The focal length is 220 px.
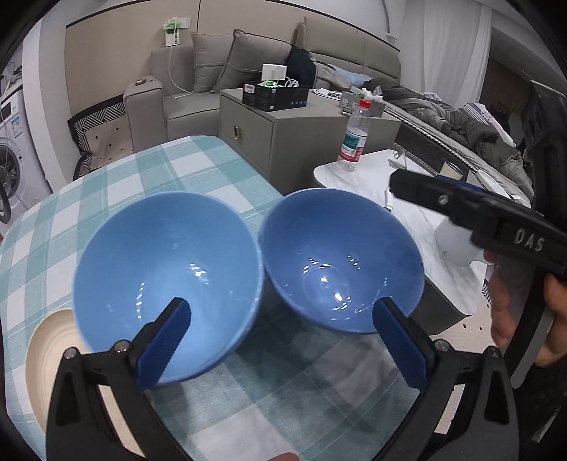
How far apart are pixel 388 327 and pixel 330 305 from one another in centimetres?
14.7

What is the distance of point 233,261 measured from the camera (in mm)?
187

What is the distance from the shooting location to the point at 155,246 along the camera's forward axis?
0.204 metres

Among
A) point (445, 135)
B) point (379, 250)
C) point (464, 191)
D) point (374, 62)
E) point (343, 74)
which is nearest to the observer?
point (464, 191)

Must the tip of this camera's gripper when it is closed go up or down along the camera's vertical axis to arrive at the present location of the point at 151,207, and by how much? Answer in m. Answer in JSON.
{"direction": "up", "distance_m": 0.063}

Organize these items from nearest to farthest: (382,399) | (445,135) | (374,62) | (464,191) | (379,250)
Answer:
(464,191)
(382,399)
(379,250)
(445,135)
(374,62)

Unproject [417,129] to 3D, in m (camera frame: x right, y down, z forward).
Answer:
(0.868, -0.675, 1.070)

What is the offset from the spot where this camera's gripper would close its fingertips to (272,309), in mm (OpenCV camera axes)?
(-11, 48, 103)

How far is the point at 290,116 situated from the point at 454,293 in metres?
0.619

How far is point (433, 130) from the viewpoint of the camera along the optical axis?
102.3 centimetres

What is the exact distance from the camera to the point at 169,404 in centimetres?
14.3

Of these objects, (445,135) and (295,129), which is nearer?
(295,129)

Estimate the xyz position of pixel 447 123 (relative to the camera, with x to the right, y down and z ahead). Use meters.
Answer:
(1.087, -0.737, 0.976)

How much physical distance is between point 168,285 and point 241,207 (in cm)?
17.0

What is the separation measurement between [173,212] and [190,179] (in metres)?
0.197

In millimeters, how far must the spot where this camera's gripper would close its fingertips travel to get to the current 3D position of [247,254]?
53

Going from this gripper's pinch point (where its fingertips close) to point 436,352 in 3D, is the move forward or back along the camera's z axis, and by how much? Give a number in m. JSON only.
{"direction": "back", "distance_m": 0.072}

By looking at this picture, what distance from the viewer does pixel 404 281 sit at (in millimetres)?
199

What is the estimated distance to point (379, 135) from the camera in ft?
2.658

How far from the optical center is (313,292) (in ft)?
0.781

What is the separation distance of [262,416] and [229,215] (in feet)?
0.638

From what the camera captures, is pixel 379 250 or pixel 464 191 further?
pixel 379 250

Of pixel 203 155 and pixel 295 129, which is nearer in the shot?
pixel 203 155

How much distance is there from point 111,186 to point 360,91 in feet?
5.811

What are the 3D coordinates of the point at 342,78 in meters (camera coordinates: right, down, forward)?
(0.410, -1.070, 1.163)

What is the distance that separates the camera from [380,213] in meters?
0.241

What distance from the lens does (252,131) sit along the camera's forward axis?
0.627 m
